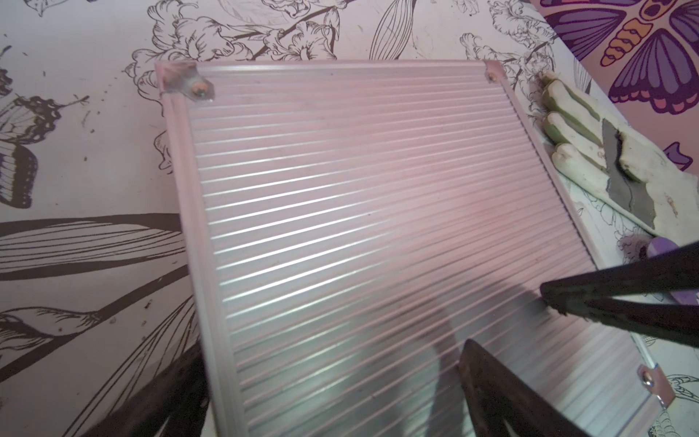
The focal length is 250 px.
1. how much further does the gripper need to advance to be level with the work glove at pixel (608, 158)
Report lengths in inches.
Something like 8.7 inches.
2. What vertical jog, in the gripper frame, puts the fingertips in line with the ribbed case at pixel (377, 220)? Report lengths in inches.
The up/down offset of the ribbed case at pixel (377, 220) from the tool axis, in the tool frame, is 1.5 inches up.
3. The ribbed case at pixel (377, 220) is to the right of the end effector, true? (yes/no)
yes
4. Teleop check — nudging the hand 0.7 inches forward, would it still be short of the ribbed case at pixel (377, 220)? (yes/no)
yes
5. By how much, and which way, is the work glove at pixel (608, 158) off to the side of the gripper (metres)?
0.317 metres to the right to line up with the work glove at pixel (608, 158).
